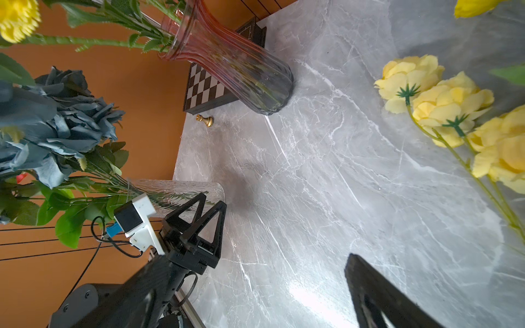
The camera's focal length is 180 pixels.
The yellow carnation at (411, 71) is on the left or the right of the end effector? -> right
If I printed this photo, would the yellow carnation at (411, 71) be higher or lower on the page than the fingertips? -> higher
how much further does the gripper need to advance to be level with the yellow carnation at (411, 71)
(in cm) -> around 15.8 centimeters
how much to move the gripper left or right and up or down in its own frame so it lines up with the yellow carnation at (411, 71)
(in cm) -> right 16.7 centimeters, up 7.9 centimeters
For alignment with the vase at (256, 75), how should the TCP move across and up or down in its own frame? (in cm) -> left 0.4 centimeters, up 6.8 centimeters
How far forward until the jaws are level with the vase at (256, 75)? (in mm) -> around 272 millimeters
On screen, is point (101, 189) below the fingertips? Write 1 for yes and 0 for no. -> 0
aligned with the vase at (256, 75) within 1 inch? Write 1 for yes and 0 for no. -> 0
